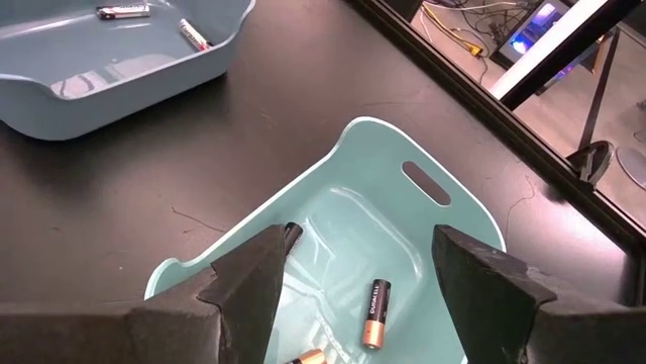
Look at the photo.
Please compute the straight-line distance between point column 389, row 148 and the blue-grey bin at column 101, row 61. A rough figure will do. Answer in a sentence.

Between point column 389, row 148 and the blue-grey bin at column 101, row 61, the distance is 28 centimeters.

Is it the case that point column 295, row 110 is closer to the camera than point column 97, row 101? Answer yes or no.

No

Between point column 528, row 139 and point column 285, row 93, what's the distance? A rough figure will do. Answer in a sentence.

The real-world distance between point column 528, row 139 and point column 285, row 93 is approximately 35 centimeters.

